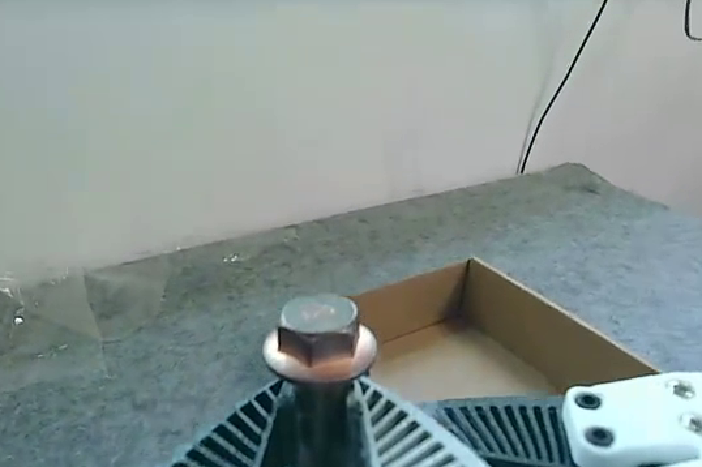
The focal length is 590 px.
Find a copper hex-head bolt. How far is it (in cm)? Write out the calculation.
Pixel: (320, 345)
Edges: (320, 295), (320, 382)
Size in the image = 382 - 295 = 87 px
True size ≈ 1.8 cm
Depth = focal length × true size / size in the image = 590 × 1.8 / 87 = 12.2 cm
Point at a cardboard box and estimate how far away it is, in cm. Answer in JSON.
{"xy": [462, 331], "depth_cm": 43.6}
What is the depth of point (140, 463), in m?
0.322
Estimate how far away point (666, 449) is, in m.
0.125
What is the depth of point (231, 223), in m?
0.547
